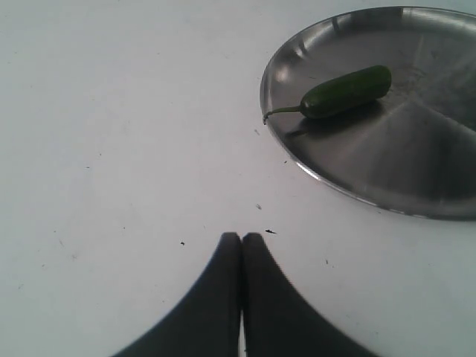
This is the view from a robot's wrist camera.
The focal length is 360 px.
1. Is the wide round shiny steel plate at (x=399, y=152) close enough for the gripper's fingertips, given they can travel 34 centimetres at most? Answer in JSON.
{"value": true}
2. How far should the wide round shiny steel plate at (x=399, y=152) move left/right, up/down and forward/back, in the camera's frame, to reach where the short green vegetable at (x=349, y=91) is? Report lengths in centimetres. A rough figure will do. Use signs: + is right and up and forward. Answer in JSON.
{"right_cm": -3, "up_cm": 5, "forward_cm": 2}
